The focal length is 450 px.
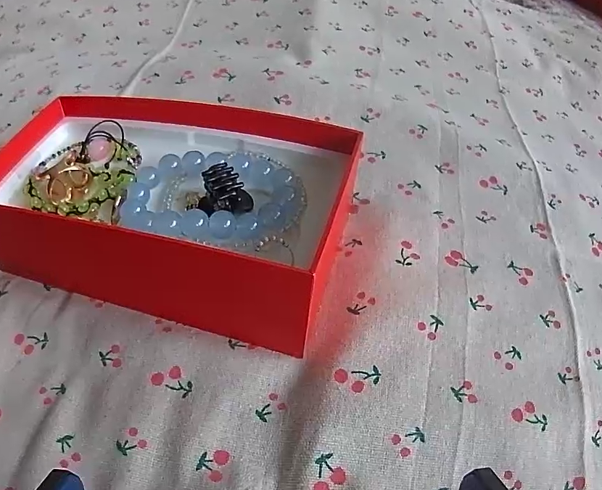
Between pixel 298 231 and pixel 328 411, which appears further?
pixel 298 231

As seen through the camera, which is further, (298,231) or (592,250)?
(592,250)

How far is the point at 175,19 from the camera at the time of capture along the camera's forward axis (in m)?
0.40

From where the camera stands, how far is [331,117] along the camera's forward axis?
29.8cm

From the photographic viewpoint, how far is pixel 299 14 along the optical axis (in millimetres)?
388

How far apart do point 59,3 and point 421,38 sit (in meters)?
0.40

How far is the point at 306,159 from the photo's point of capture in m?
0.21

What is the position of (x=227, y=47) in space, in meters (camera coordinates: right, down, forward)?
(-0.062, -0.180, 0.370)

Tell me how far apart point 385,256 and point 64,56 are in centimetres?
37.3

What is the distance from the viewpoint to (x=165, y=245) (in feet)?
0.51

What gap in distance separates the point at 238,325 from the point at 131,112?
13.9cm

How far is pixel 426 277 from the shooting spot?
0.704 ft

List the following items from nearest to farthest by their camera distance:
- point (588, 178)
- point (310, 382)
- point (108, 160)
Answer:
point (310, 382), point (108, 160), point (588, 178)

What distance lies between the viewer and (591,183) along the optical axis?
281 mm

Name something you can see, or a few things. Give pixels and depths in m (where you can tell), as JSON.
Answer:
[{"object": "black clip", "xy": [225, 188], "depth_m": 0.186}, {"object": "pale blue bead bracelet", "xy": [201, 217]}, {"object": "red open box", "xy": [172, 276], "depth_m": 0.170}]

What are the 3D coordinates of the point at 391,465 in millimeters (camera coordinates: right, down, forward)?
(36, 83, 155)

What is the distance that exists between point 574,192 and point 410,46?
20.4 cm

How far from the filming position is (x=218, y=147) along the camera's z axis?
0.23 meters
